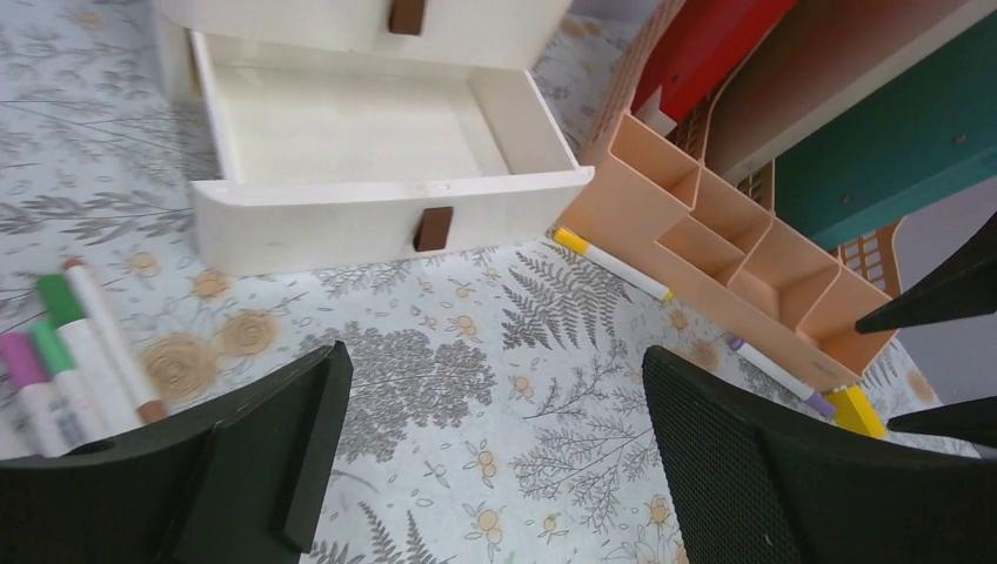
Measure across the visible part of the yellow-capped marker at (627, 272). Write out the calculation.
Real size ≈ 12.4 cm
Edges: (555, 231), (671, 298)
Apparent size = sqrt((671 - 555)^2 + (298 - 231)^2) = 134 px
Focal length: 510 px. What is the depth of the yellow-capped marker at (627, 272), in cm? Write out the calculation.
Depth = focal length * real size / apparent size = 510 * 12.4 / 134 = 47.2 cm
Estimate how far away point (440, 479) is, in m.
0.307
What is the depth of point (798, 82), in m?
0.407
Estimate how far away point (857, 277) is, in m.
0.450
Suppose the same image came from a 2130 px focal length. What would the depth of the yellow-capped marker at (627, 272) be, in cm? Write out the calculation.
Depth = focal length * real size / apparent size = 2130 * 12.4 / 134 = 197.1 cm
